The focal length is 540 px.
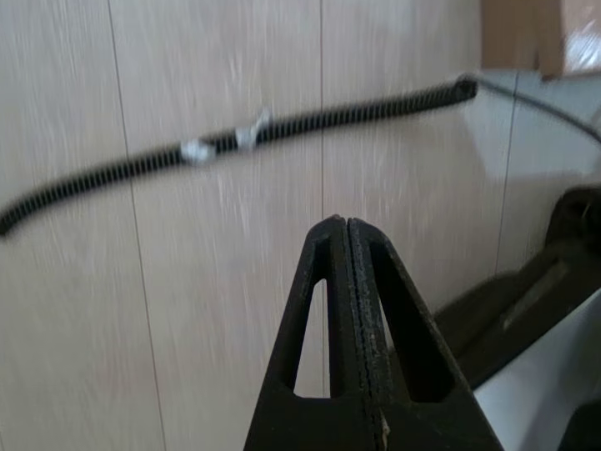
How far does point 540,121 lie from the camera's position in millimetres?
578

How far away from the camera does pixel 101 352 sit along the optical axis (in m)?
0.63

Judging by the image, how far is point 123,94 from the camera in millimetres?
557

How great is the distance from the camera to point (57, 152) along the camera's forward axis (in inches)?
22.45

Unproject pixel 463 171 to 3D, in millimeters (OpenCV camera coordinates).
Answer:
(175, -58, 590)

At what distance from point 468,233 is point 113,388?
0.46 meters

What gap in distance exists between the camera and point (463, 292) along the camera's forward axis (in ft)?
2.06

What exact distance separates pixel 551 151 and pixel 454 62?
0.14 metres

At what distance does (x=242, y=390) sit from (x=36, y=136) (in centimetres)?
36.8

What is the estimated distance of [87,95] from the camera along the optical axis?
55.6 cm

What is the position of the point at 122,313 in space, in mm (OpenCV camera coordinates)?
(-206, 103, 623)

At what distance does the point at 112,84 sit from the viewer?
554 millimetres

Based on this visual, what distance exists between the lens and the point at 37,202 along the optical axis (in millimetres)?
582

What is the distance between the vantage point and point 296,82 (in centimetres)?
55.8

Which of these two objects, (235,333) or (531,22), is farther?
(235,333)

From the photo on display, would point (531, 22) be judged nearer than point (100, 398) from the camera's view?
Yes

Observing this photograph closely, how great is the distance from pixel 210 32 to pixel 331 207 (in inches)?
8.43

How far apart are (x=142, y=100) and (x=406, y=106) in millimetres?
266

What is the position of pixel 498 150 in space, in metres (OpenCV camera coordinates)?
(0.212, -0.080, 0.585)

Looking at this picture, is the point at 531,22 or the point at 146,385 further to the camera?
the point at 146,385

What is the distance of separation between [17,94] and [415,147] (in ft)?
1.35
